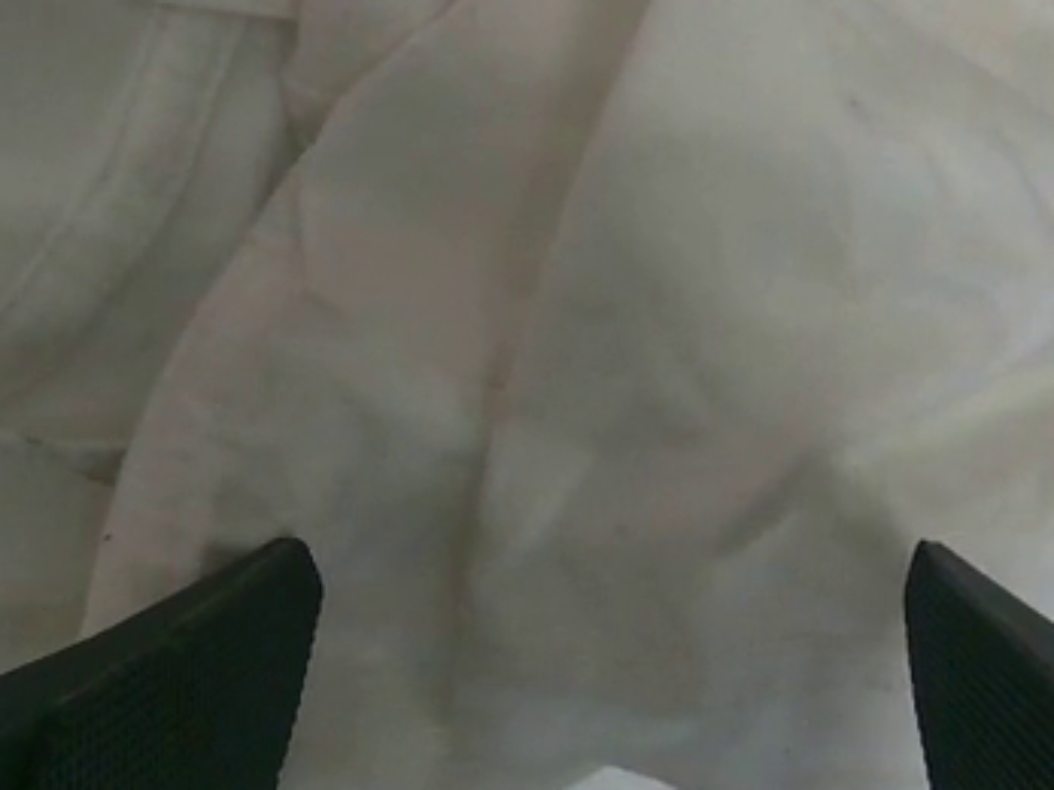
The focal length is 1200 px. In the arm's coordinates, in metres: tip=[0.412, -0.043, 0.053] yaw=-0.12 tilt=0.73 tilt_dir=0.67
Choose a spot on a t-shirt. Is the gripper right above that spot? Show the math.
T-shirt: pixel (833, 296)
Going straight down, the gripper lands at: (590, 551)
Offset right in the picture ~ 0.035 m
Offset up in the picture ~ 0.029 m
Picture right, in the arm's axes = (cos(yaw), sin(yaw)) = (cos(-0.12), sin(-0.12)) = (0.993, -0.120)
Picture up, in the arm's axes = (-sin(yaw), cos(yaw)) = (0.120, 0.993)
Move = offset right * picture right + offset up * picture up = 0.035 * (0.993, -0.120) + 0.029 * (0.120, 0.993) = (0.038, 0.025) m
Target = tip + move = (0.412, -0.043) + (0.038, 0.025) = (0.450, -0.018) m
Distance to move = sqrt(0.038**2 + 0.025**2) = 0.045 m
Lined up (within 0.02 m)? 0.045 >= 0.02, so no
